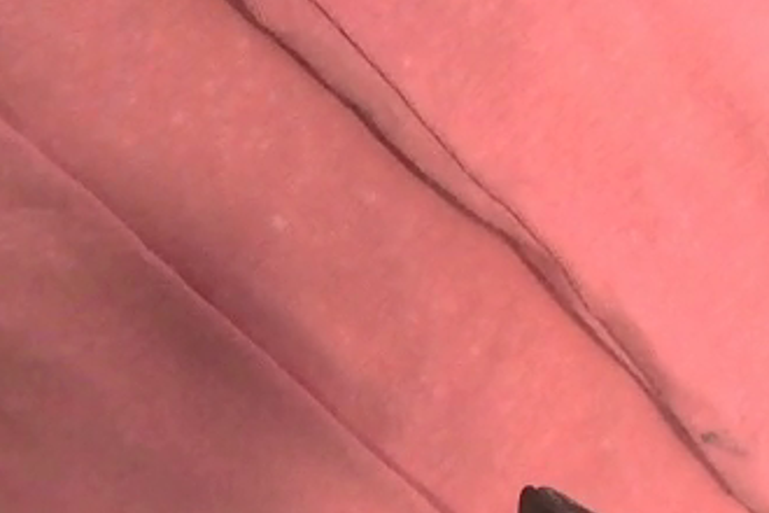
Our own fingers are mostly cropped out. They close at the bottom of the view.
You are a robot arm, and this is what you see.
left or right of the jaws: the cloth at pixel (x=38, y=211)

Left

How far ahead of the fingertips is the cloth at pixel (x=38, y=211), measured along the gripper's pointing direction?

50 millimeters

